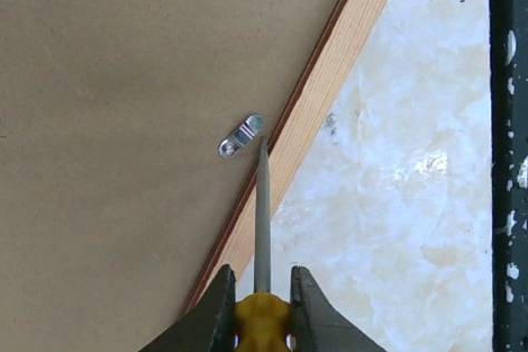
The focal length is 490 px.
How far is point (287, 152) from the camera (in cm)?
20.7
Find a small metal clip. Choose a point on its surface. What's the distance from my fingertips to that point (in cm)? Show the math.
Where the fingertips would meet: at (266, 280), depth ≈ 14.9 cm
Small metal clip: at (246, 132), depth ≈ 20.7 cm
Forward = object depth - fingertip depth = 20.7 - 14.9 = 5.8 cm
Right of the fingertips ≈ -0.8 cm
Down from the fingertips ≈ -5.5 cm
Distance = sqrt(forward^2 + right^2 + down^2) = sqrt(5.8^2 + (-0.8)^2 + (-5.5)^2) = 8.0 cm
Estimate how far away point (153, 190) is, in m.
0.21
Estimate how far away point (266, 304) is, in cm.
11.2
